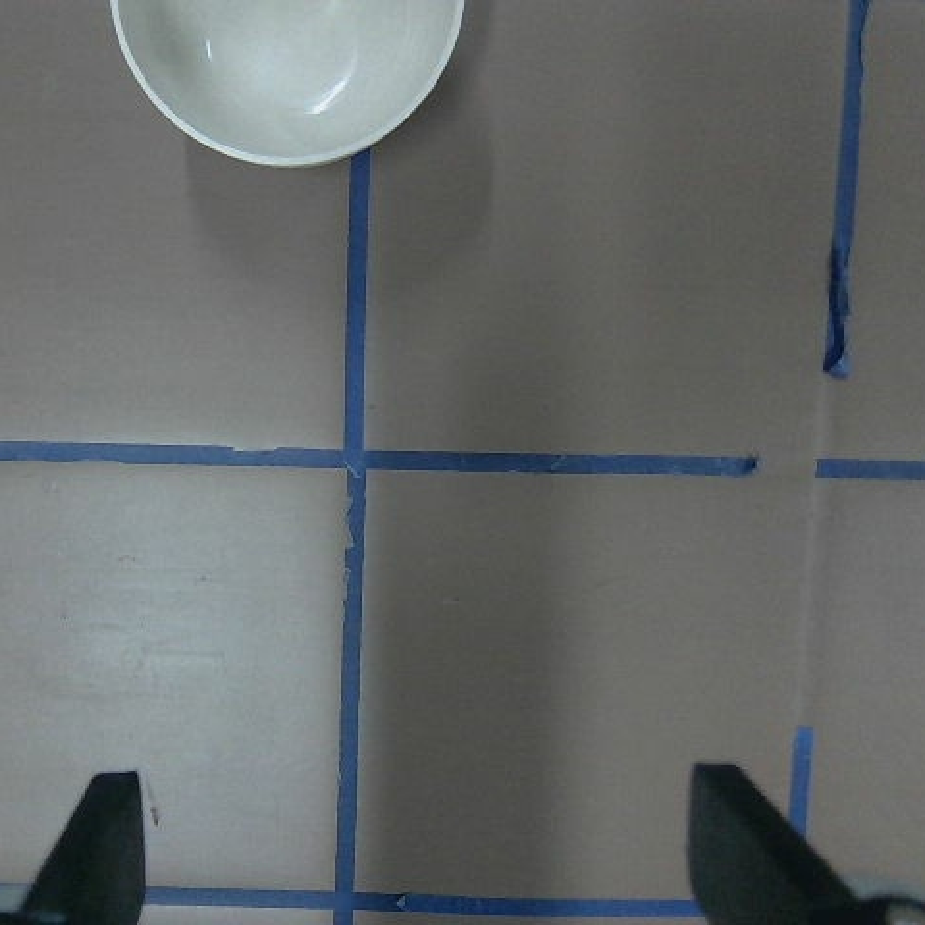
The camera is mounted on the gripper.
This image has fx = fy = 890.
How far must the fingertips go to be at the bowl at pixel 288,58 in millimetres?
I'd put it at 378 millimetres.

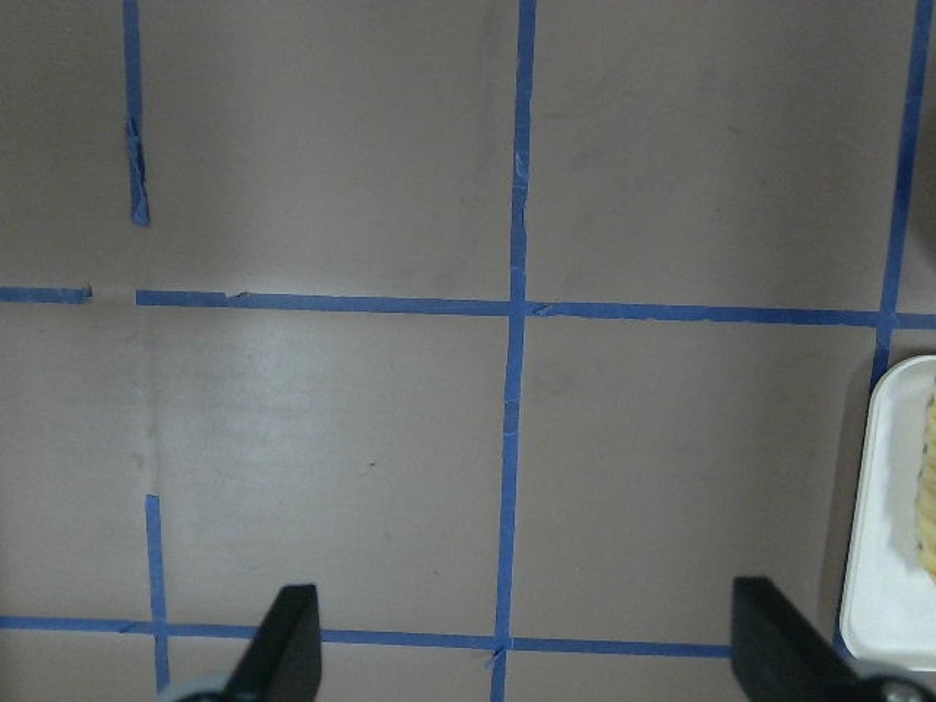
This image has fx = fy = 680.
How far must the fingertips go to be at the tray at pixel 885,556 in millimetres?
I'd put it at 413 millimetres.

